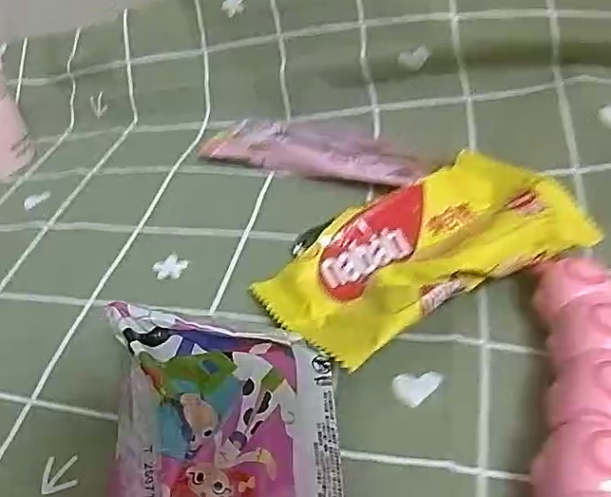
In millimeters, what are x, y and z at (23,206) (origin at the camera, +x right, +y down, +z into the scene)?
(-145, -27, 284)

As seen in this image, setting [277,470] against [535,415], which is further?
[535,415]

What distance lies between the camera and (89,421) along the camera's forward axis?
0.556ft

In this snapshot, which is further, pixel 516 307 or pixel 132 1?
pixel 132 1

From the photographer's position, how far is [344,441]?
0.531 ft

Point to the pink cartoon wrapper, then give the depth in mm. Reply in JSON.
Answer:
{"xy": [225, 457], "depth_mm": 123}

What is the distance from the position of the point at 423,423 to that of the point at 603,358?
5.8 centimetres

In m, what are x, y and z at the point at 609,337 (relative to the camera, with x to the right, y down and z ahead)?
(0.093, 0.021, 0.160)

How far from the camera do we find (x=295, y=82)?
31.3 cm

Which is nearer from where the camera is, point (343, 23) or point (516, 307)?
point (516, 307)

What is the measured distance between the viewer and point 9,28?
36.7 cm

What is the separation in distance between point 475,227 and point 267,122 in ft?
0.439

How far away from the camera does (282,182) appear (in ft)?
0.908

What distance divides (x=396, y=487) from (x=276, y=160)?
174 millimetres

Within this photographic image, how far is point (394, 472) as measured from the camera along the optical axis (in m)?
0.153

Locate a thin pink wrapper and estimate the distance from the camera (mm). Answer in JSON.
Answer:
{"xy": [315, 150], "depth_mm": 275}

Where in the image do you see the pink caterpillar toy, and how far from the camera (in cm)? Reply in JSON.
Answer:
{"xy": [601, 457], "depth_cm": 12.5}

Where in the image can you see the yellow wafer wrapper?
[429,253]

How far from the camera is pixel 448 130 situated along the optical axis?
0.922ft

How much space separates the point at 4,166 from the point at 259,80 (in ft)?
0.512

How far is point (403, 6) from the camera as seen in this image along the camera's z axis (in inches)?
10.94
